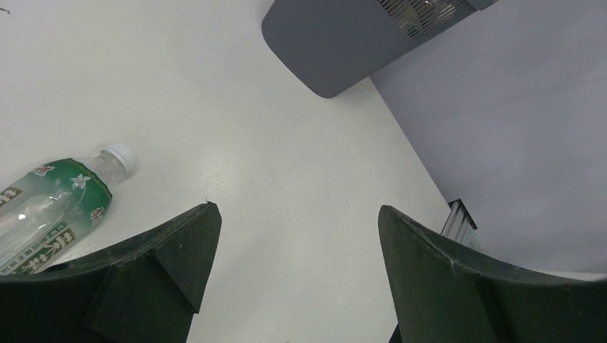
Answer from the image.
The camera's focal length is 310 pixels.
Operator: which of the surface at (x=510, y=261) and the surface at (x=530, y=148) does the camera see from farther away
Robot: surface at (x=510, y=261)
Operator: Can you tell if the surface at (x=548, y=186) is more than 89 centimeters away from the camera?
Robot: No
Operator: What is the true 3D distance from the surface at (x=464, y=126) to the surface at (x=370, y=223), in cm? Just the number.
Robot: 35.4
